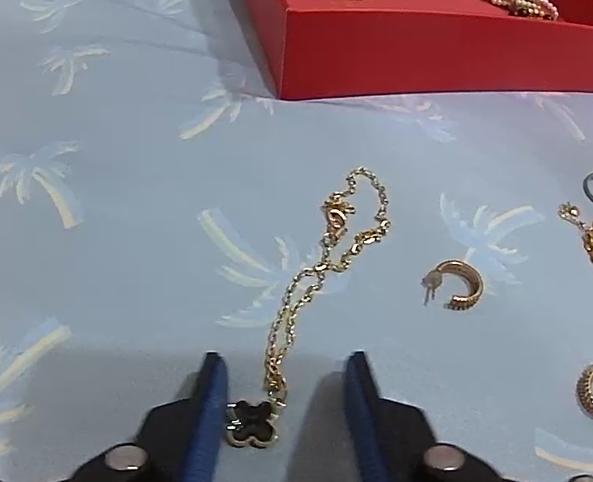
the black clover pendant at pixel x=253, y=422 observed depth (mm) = 119
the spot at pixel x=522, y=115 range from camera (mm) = 224
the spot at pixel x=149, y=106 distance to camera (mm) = 206
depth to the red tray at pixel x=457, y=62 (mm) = 213
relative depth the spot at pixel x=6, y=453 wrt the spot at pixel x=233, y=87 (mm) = -112
